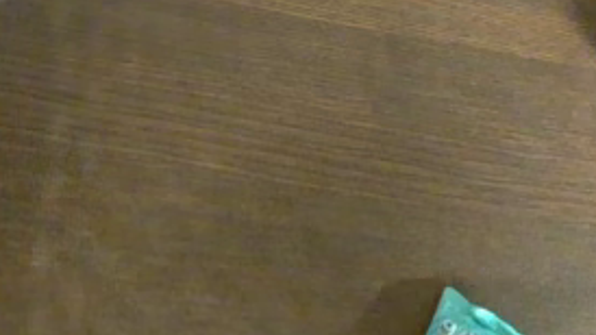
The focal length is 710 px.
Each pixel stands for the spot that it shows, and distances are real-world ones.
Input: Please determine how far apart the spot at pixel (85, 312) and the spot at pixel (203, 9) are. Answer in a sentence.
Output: As the crow flies, the spot at pixel (85, 312) to the spot at pixel (203, 9) is 19.3 centimetres.
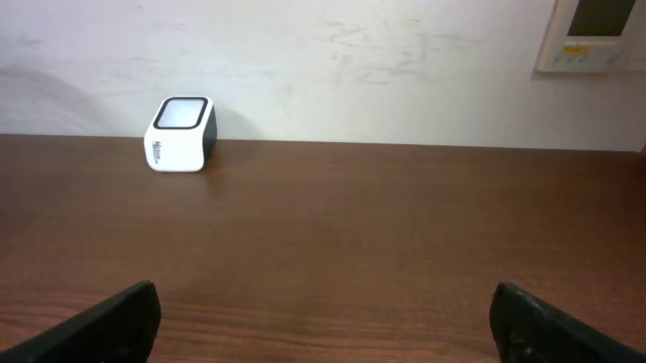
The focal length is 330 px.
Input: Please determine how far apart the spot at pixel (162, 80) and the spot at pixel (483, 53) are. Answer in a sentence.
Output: As the crow flies, the spot at pixel (162, 80) to the spot at pixel (483, 53) is 56.2 centimetres.
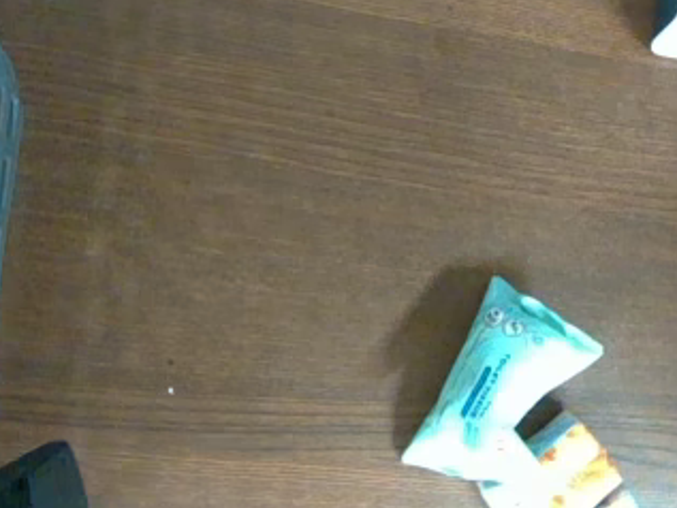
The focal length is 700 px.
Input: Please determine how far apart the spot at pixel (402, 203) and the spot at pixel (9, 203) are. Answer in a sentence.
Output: As the crow flies, the spot at pixel (402, 203) to the spot at pixel (9, 203) is 22.8 centimetres.
